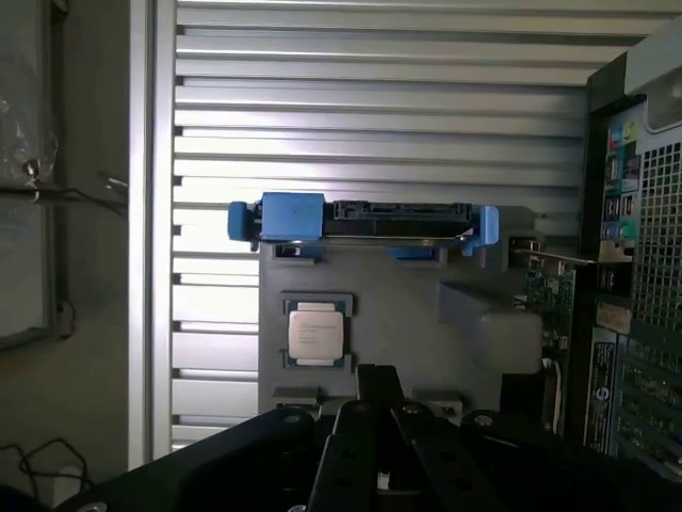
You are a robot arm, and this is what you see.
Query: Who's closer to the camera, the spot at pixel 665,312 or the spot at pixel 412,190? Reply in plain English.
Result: That would be the spot at pixel 665,312.
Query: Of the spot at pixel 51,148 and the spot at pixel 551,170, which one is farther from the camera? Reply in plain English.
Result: Probably the spot at pixel 51,148.
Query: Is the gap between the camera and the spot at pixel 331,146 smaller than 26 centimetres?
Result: No.
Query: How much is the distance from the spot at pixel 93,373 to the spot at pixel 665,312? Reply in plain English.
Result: Best guess: 133.8 centimetres.
